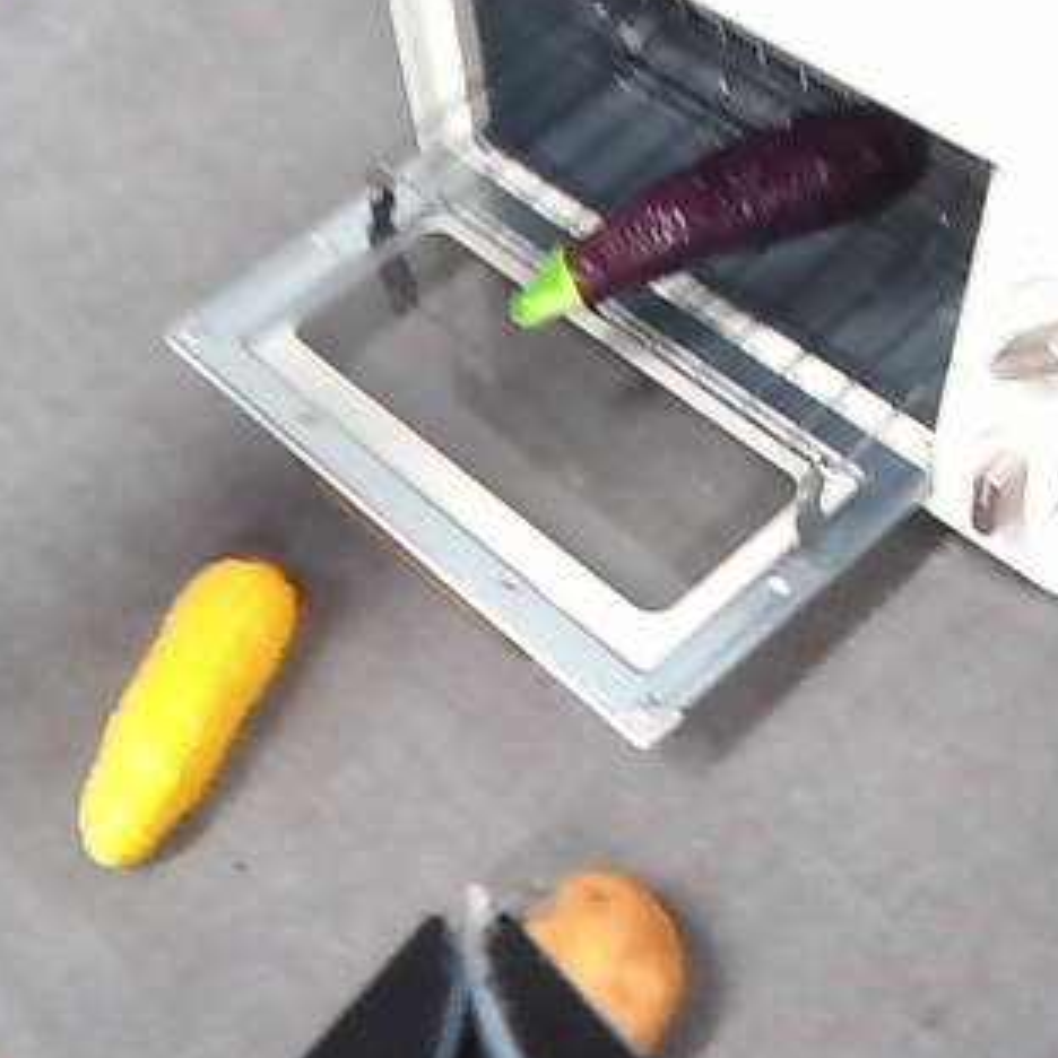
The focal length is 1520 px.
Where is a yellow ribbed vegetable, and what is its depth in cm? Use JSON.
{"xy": [218, 652], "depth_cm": 59.1}
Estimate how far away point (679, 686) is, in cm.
55.5
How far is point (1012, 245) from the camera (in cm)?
46.8
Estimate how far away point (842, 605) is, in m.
0.61
